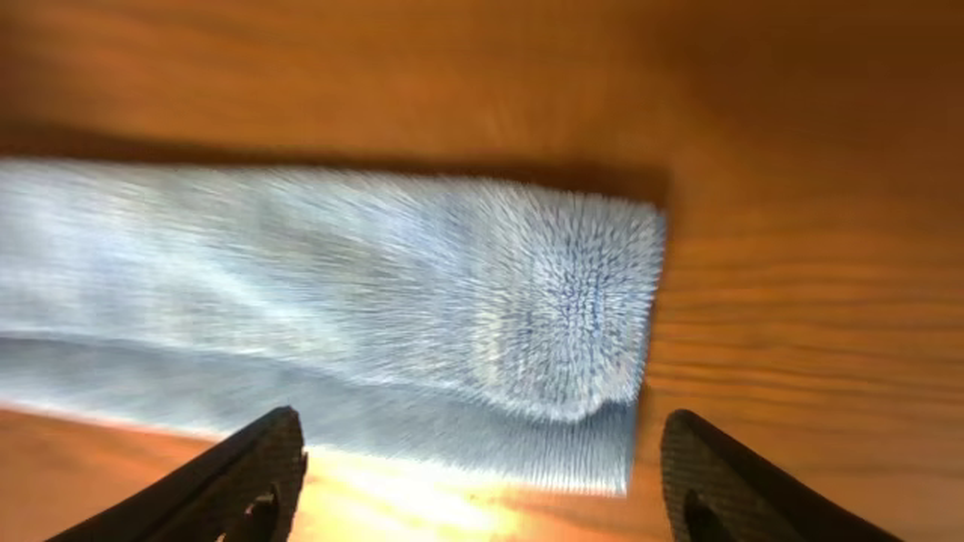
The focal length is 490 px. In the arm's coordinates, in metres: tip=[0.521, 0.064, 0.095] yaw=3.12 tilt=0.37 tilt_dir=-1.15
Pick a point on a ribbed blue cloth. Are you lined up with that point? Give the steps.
Ribbed blue cloth: pixel (419, 307)
Going straight down, the gripper lands at: (517, 340)
Gap right in the image ≈ -0.037 m
Gap up in the image ≈ 0.011 m
Image right, in the arm's axes = (cos(yaw), sin(yaw)) = (cos(3.12), sin(3.12)) = (-1.000, 0.022)
Image up, in the arm's axes = (-sin(yaw), cos(yaw)) = (-0.022, -1.000)
Move = gap right × image right + gap up × image up = -0.037 × (-1.000, 0.022) + 0.011 × (-0.022, -1.000) = (0.037, -0.012) m
Goal = tip + move = (0.521, 0.064) + (0.037, -0.012) = (0.558, 0.052) m
Length of the move = √(0.037² + (-0.012)²) = 0.039 m
Lined up (within 0.02 m)? 0.039 ≥ 0.02, so no
